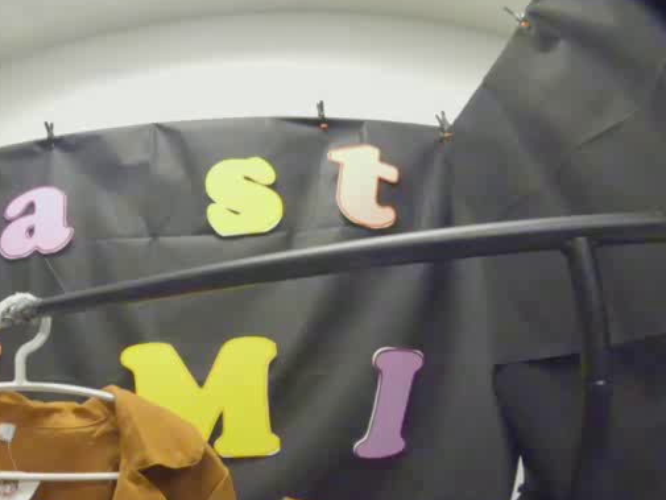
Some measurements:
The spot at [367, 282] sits 112.1 centimeters from the camera.
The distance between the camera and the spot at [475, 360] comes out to 104.3 centimeters.
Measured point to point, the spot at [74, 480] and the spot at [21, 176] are 117.9 centimeters apart.
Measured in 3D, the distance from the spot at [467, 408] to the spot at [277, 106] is 137.6 centimeters.
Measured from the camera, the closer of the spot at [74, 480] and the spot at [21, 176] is the spot at [74, 480].
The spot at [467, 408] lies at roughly 98.4 centimeters from the camera.
